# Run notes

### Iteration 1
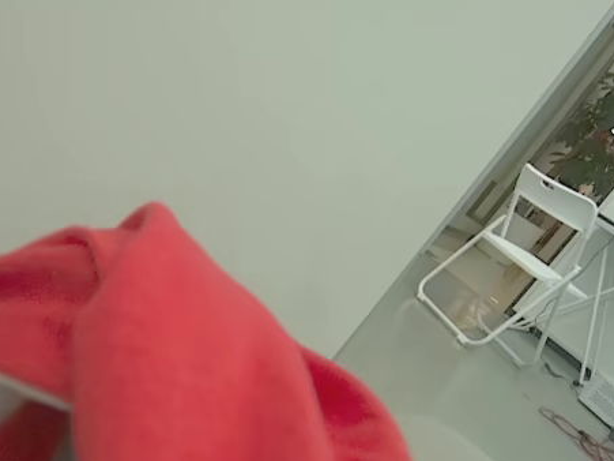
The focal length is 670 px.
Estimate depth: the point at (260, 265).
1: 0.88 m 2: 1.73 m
1
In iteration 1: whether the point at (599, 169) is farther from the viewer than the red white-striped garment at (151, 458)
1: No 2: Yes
2
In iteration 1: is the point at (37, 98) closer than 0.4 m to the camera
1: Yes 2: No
2

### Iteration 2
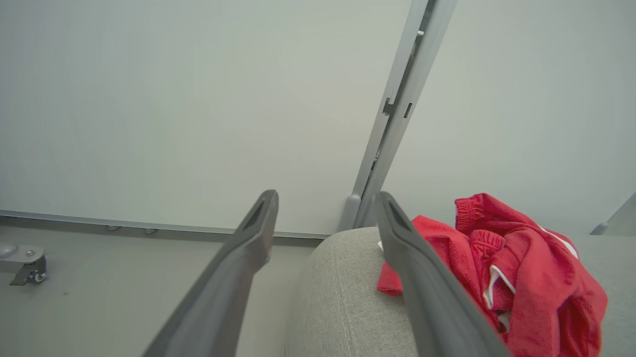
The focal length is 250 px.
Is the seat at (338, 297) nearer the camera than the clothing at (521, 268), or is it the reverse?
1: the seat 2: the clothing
2
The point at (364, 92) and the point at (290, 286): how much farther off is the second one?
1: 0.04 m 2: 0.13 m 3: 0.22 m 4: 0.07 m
2
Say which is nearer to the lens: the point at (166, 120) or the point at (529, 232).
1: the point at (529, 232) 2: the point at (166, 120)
1
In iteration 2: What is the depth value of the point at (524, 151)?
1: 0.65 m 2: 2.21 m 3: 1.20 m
1

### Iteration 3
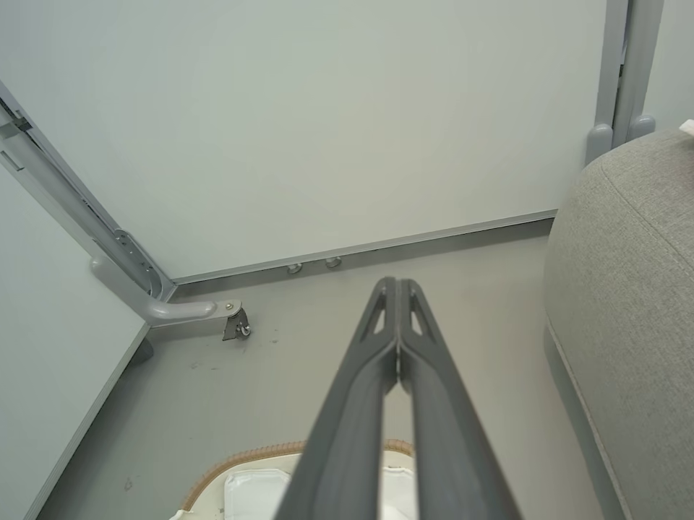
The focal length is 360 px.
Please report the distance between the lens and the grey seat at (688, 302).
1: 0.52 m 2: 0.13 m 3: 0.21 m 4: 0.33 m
3
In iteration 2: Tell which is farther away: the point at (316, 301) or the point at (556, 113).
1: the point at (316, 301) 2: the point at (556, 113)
2
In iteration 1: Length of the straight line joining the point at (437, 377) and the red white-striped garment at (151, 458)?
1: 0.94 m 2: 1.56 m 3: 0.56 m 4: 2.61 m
4
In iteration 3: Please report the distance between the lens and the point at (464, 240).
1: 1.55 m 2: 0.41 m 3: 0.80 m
3
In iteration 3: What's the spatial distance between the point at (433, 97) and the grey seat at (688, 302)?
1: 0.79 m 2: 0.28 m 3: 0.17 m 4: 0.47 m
4
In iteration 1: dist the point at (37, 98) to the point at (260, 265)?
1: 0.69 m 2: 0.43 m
2
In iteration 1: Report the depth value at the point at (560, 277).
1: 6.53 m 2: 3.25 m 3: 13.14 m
2
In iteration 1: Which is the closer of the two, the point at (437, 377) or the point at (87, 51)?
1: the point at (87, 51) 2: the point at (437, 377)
1
